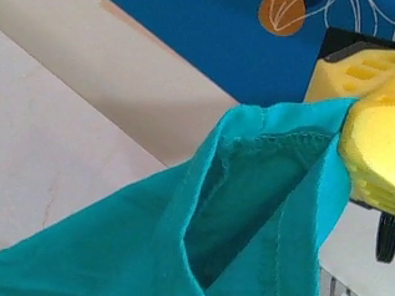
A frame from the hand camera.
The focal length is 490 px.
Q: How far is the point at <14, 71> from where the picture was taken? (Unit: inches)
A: 27 inches.
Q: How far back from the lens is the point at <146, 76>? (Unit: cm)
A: 74 centimetres.
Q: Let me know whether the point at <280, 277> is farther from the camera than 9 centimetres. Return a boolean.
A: True
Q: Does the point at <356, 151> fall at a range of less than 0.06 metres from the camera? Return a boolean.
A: False
